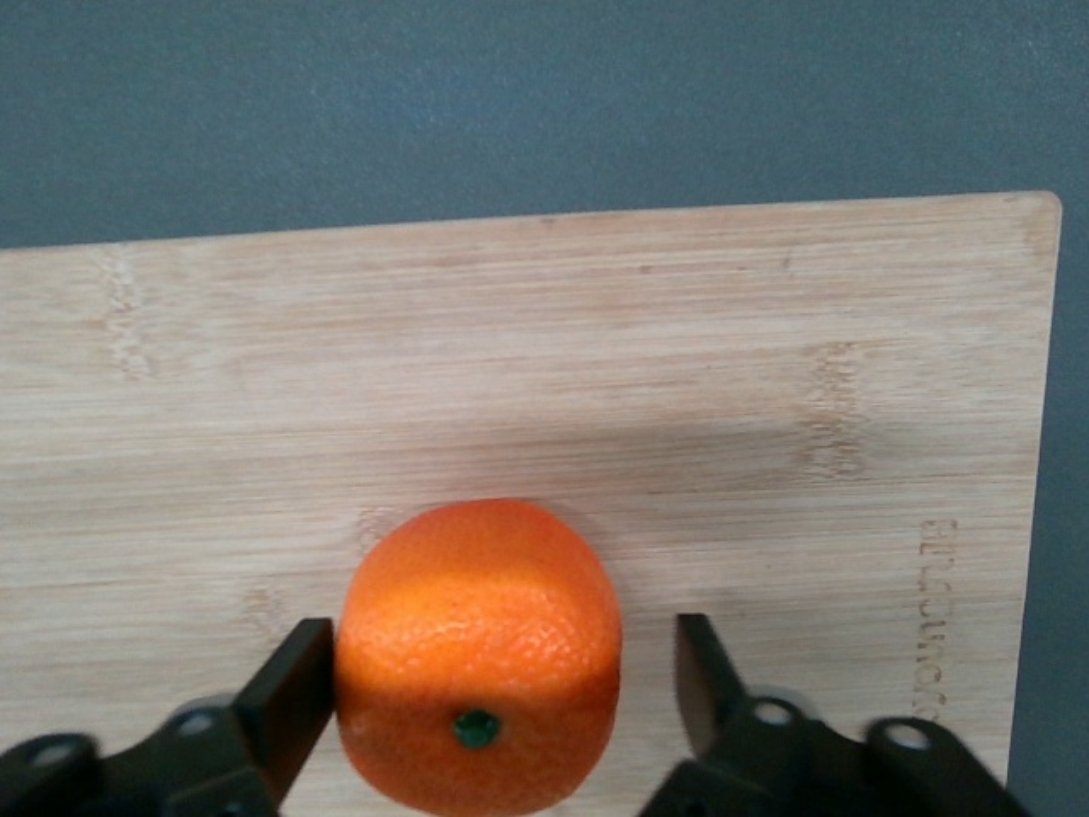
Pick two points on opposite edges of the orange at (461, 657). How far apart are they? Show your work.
True size ≈ 5.9 cm
Opposite edges: (336, 657), (620, 657)
Size in pixels = 620 - 336 = 284 px
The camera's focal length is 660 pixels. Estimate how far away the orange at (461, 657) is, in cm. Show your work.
Depth = focal length · true size / size in pixels = 660 · 5.9 / 284 = 13.7 cm
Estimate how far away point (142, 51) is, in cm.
16.6
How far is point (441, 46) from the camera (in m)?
0.166
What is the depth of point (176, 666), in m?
0.189
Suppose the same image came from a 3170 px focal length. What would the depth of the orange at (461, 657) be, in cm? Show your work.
Depth = focal length · true size / size in pixels = 3170 · 5.9 / 284 = 65.9 cm
